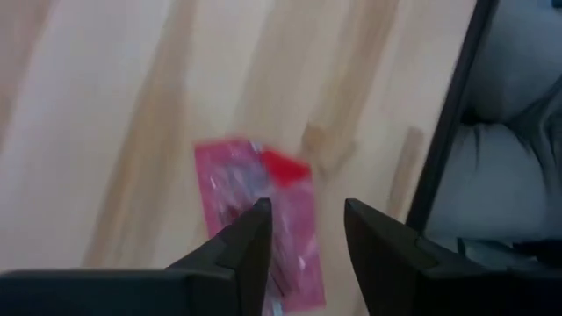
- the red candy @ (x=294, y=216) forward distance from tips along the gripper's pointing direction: 5.4 cm
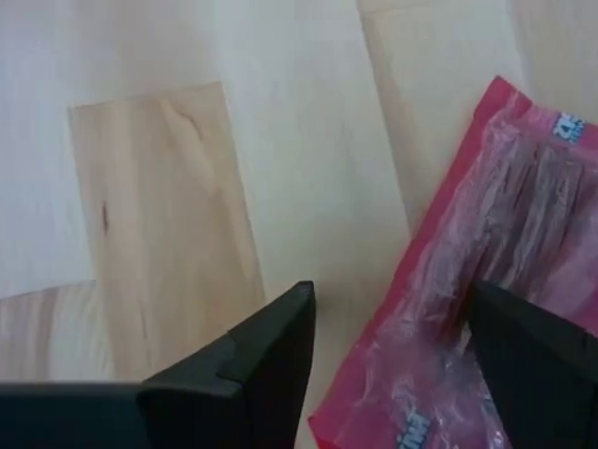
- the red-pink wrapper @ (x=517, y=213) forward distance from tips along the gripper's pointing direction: 1.3 cm
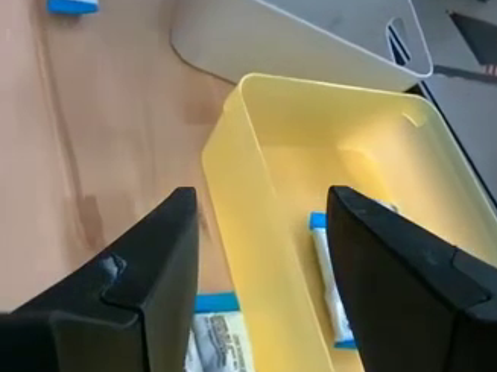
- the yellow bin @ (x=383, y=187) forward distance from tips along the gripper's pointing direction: 26.3 cm
